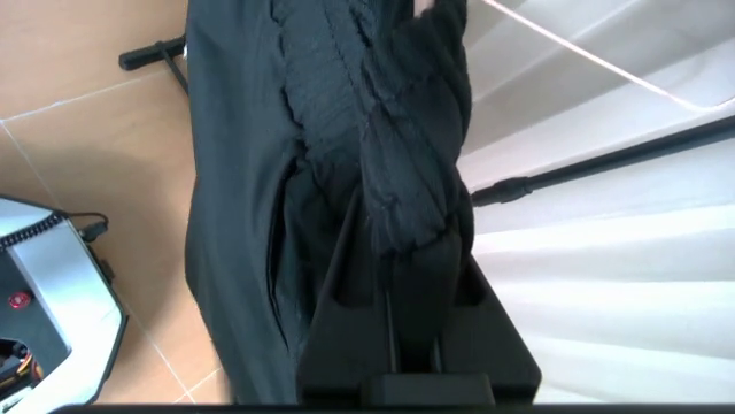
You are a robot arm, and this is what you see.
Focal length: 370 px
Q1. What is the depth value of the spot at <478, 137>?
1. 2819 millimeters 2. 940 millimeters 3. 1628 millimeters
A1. 2

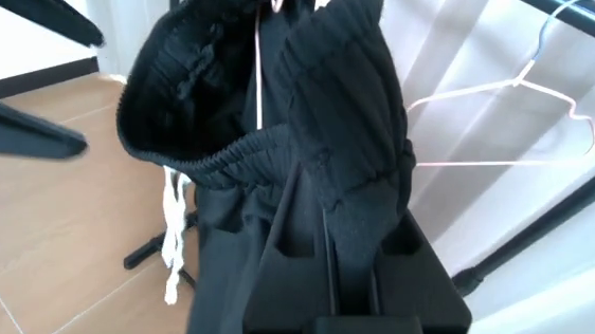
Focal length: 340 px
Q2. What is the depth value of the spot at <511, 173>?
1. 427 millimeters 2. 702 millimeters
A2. 2

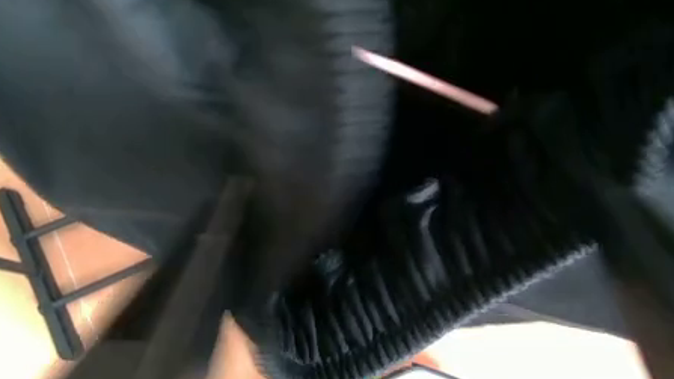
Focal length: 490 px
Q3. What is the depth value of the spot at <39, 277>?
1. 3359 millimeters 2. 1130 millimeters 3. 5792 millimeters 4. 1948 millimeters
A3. 2

